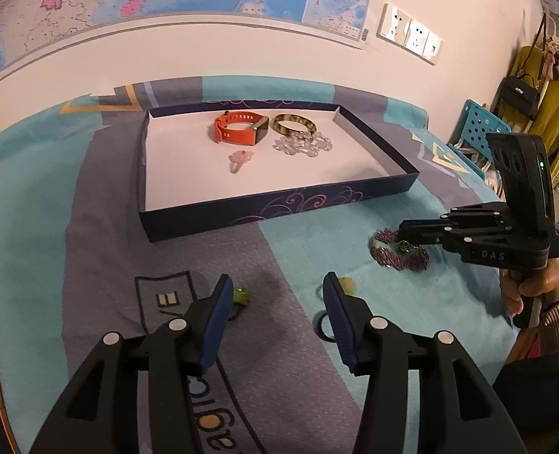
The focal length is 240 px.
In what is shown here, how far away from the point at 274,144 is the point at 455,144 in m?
0.89

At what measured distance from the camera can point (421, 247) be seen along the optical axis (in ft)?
0.67

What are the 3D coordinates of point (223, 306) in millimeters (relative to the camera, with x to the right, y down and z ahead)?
(-25, 36, 99)

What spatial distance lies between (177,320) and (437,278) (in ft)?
0.72

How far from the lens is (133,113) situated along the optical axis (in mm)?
282

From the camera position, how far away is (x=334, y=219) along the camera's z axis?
8.27 inches

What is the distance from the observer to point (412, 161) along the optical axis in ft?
1.09

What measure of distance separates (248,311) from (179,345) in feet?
0.25

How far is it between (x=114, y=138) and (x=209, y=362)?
289 millimetres

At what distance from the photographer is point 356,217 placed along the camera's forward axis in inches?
8.57

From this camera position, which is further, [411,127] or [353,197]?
[411,127]

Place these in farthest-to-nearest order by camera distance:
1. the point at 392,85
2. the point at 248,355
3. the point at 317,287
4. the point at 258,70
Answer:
the point at 392,85 > the point at 258,70 > the point at 317,287 > the point at 248,355

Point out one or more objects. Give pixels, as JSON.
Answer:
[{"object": "orange watch", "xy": [236, 127]}, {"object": "map", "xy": [160, 7]}, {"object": "yellow charm", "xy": [347, 284]}, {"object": "pink ring", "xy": [239, 159]}, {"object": "blue chair", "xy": [477, 125]}, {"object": "dark ring", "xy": [322, 326]}]

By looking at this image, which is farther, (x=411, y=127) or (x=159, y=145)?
(x=411, y=127)

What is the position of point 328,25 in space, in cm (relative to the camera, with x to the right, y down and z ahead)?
(9.0, -36.3, 30.0)

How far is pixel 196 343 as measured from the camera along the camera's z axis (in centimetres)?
7.0

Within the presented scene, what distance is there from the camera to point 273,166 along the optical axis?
0.790ft

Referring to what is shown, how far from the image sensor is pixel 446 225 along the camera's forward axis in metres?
0.17
